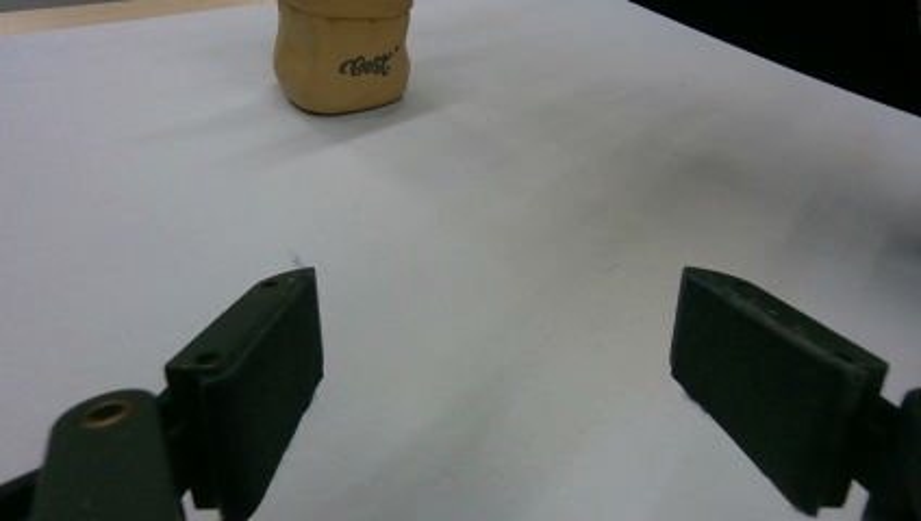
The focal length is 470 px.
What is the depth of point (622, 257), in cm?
24.3
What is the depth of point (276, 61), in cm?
28.1
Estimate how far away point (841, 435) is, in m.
0.07
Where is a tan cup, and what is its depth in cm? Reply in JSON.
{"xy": [339, 42], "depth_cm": 26.0}
